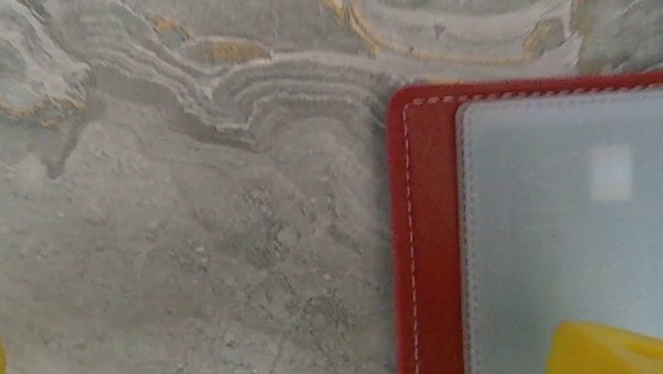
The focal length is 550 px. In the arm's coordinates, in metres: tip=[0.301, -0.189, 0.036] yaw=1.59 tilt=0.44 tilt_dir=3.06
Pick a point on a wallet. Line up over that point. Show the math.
Wallet: pixel (548, 196)
Spot straight below the gripper: (268, 316)
Offset right in the picture ≈ 0.055 m
Offset up in the picture ≈ 0.025 m
Picture right, in the arm's axes = (cos(yaw), sin(yaw)) = (cos(1.59), sin(1.59)) = (-0.019, 1.000)
Picture up, in the arm's axes = (-sin(yaw), cos(yaw)) = (-1.000, -0.019)
Move = offset right · picture right + offset up · picture up = 0.055 · (-0.019, 1.000) + 0.025 · (-1.000, -0.019) = (-0.026, 0.055) m
Target = tip + move = (0.301, -0.189) + (-0.026, 0.055) = (0.275, -0.134) m
Distance to move = √((-0.026)² + 0.055²) = 0.061 m
Lined up before moving (within 0.02 m)? 0.061 ≥ 0.02, so no
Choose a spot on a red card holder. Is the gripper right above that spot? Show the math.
Red card holder: pixel (421, 117)
Spot straight below the gripper: (268, 316)
Offset right in the picture ≈ 0.029 m
Offset up in the picture ≈ 0.040 m
Picture right, in the arm's axes = (cos(yaw), sin(yaw)) = (cos(1.59), sin(1.59)) = (-0.019, 1.000)
Picture up, in the arm's axes = (-sin(yaw), cos(yaw)) = (-1.000, -0.019)
Move = offset right · picture right + offset up · picture up = 0.029 · (-0.019, 1.000) + 0.040 · (-1.000, -0.019) = (-0.041, 0.028) m
Target = tip + move = (0.301, -0.189) + (-0.041, 0.028) = (0.260, -0.161) m
Distance to move = √((-0.041)² + 0.028²) = 0.050 m
Lined up (within 0.02 m)? 0.050 ≥ 0.02, so no
